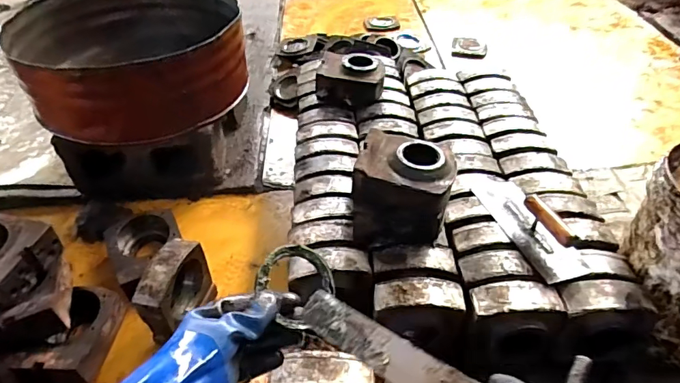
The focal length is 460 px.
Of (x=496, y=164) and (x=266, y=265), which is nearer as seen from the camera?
(x=266, y=265)

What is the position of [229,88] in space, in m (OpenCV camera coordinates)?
(-0.275, -0.256, 1.140)

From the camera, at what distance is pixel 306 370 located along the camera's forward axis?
2.238ft

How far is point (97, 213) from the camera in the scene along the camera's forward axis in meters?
1.089

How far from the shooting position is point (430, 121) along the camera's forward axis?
45.80 inches

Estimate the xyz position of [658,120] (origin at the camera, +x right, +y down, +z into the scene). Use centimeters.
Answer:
(95.7, -21.4, 137.2)

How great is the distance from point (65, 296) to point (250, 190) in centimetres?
49.0

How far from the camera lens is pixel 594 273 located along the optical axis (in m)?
0.799

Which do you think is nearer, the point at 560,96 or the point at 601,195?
the point at 601,195

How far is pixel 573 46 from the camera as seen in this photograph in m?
1.670

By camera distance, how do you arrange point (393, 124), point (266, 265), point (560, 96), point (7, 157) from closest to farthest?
point (266, 265), point (393, 124), point (7, 157), point (560, 96)

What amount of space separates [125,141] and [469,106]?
0.851m

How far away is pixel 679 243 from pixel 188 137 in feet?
3.266

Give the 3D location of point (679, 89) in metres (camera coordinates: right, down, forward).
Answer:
(1.089, -0.325, 1.465)

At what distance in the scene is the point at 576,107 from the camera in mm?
1470

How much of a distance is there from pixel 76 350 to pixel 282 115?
88.6cm

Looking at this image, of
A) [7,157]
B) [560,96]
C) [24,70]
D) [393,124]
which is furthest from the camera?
[560,96]

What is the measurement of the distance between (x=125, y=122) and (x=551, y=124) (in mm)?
1193

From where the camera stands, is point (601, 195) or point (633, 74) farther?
point (633, 74)

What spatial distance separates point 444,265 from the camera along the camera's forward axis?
83.4 centimetres

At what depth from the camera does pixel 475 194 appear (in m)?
0.953

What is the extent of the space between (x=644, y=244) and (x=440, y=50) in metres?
1.142

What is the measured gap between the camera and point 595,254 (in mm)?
835
